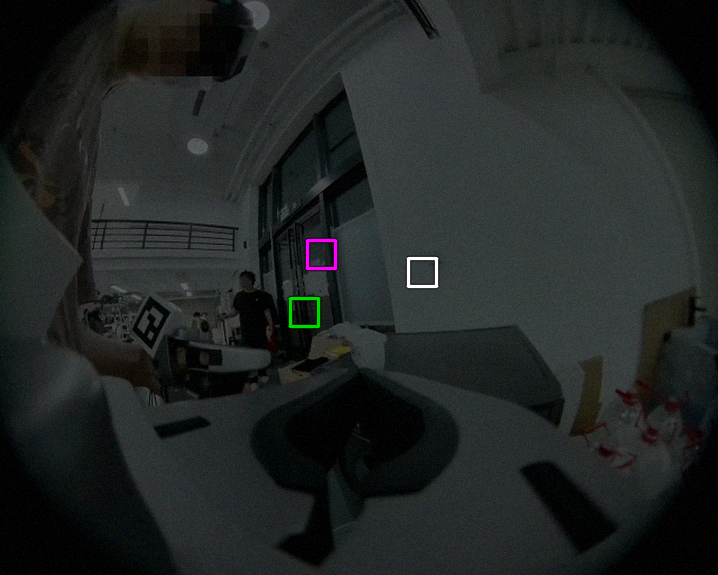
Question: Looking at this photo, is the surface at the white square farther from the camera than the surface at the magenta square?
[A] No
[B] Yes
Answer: A

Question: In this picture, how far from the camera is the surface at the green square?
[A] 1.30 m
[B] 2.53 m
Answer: B

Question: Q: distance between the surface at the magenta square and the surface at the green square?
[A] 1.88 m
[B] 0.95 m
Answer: B

